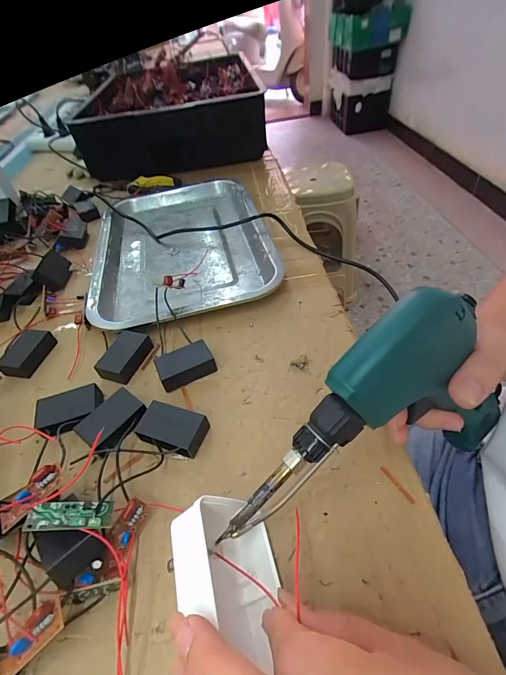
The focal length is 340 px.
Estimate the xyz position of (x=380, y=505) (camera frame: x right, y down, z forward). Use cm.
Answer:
(8.0, 10.6, 21.6)

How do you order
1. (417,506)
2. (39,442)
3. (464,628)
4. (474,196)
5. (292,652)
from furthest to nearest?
(474,196), (39,442), (417,506), (464,628), (292,652)

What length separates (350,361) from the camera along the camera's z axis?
0.601 feet

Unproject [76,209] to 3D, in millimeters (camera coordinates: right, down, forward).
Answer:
(-286, -207, 558)

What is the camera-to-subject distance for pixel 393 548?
0.655 ft

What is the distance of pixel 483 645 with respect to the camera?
0.549 feet

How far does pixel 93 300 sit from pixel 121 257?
108mm

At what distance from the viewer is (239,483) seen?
236mm

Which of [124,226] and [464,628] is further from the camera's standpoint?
[124,226]

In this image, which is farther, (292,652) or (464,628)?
(464,628)

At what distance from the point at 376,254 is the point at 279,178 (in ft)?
4.616

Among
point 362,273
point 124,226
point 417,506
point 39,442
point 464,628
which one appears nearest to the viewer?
point 464,628

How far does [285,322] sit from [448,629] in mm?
240

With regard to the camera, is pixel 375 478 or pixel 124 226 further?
pixel 124 226

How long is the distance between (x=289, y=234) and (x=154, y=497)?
32.6 cm

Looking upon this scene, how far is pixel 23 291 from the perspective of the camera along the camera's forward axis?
1.297 ft

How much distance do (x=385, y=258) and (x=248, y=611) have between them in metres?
1.853

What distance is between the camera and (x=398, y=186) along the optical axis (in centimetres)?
239.1

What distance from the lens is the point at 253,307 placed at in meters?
0.353

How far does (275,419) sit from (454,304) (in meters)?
0.147

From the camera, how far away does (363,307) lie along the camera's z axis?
5.002 ft

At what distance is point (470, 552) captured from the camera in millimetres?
277

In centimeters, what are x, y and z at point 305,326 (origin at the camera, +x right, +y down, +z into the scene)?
(5.1, -1.1, 33.1)
